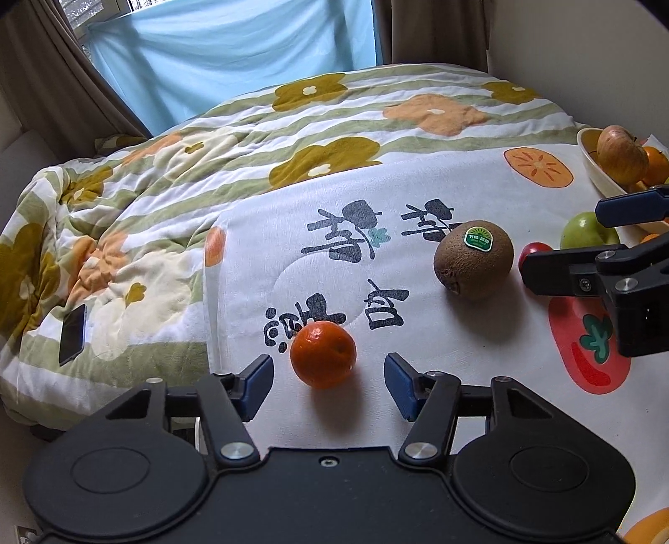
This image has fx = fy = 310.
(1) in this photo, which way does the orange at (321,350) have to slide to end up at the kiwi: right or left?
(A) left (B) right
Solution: (B) right
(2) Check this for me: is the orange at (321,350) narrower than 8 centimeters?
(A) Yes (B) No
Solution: (A) Yes
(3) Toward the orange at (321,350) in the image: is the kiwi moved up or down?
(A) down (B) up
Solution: (A) down
